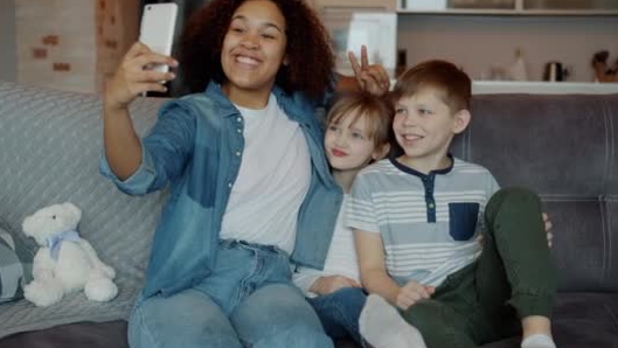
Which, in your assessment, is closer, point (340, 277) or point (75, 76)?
point (340, 277)

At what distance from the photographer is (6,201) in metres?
1.65

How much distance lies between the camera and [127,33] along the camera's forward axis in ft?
14.9

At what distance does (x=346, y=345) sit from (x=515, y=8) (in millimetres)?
3626

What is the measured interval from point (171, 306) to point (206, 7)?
0.82 meters

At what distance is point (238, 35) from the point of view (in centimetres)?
161

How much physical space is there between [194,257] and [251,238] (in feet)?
0.51

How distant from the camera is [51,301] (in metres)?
1.49

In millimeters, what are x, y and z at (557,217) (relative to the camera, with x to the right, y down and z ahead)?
(621, 109, 1731)

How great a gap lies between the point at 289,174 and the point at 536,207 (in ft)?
1.83

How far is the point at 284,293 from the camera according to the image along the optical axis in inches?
55.8

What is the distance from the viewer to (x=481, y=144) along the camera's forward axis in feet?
5.74

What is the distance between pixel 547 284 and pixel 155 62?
820 millimetres

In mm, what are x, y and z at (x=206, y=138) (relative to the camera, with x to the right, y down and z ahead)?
(-220, -76, 1480)

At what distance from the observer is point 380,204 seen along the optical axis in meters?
1.58

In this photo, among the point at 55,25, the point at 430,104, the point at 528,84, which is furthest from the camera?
the point at 55,25

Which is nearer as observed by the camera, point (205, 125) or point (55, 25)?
point (205, 125)

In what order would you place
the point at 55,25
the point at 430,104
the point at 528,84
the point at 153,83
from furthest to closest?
1. the point at 55,25
2. the point at 528,84
3. the point at 430,104
4. the point at 153,83

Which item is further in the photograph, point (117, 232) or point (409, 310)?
point (117, 232)

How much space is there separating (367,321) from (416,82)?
2.02 ft

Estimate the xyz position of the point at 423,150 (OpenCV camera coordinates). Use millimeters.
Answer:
(265, -56, 1607)

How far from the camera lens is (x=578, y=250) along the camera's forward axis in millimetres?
1719

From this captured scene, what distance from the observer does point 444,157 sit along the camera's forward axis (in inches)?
66.1
